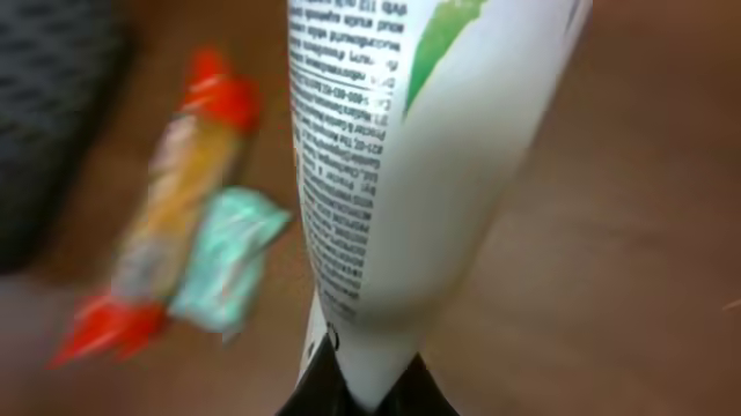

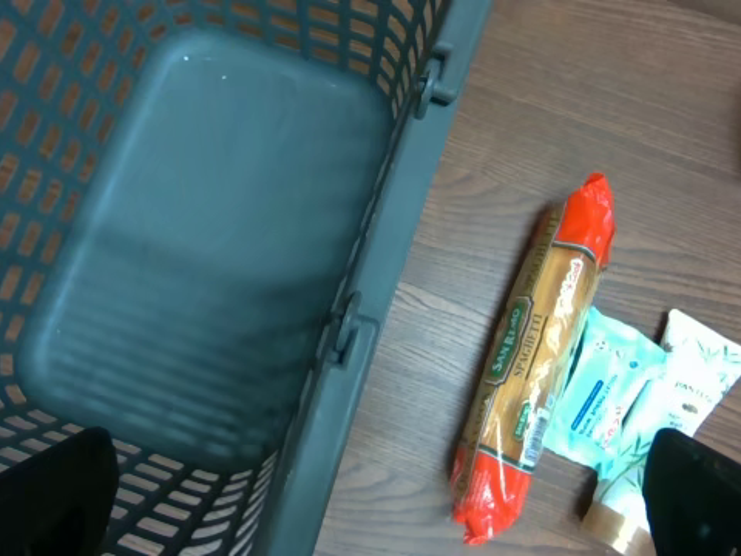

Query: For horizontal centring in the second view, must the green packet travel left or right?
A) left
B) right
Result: A
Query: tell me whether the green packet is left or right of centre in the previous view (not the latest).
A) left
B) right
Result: A
